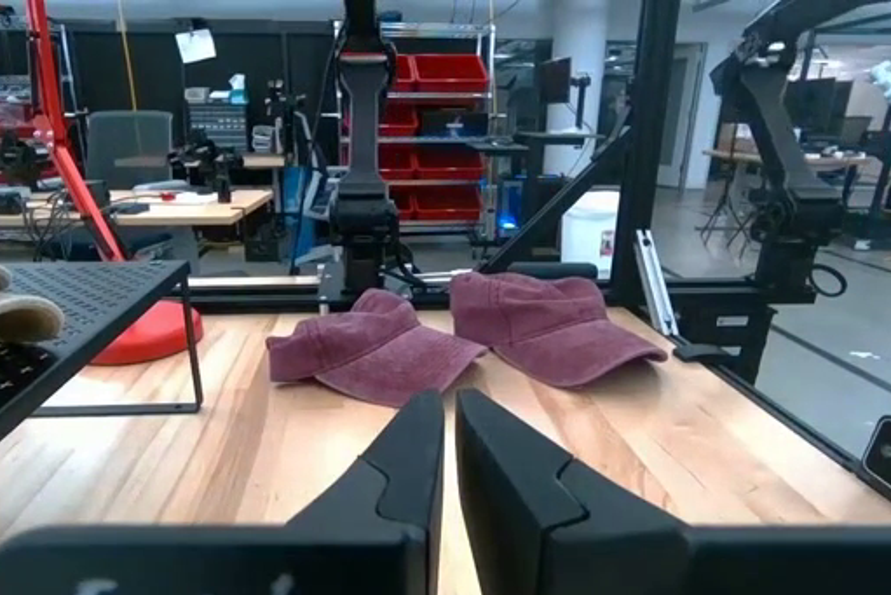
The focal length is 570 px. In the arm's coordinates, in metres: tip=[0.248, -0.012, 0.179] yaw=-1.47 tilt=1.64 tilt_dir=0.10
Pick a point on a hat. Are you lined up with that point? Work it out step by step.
Hat: pixel (382, 358)
Spot straight below the gripper: below the picture
Gap right in the picture ≈ -0.028 m
Gap up in the picture ≈ 0.402 m
Picture right, in the arm's axes = (cos(yaw), sin(yaw)) = (cos(-1.47), sin(-1.47)) = (0.101, -0.995)
Picture up, in the arm's axes = (-sin(yaw), cos(yaw)) = (0.995, 0.101)
Move = gap right * picture right + gap up * picture up = -0.028 * (0.101, -0.995) + 0.402 * (0.995, 0.101) = (0.397, 0.068) m
Goal = tip + move = (0.248, -0.012) + (0.397, 0.068) = (0.645, 0.056) m
Length of the move = sqrt(0.397^2 + 0.068^2) = 0.403 m
Lined up (within 0.02 m)? 0.403 >= 0.02, so no
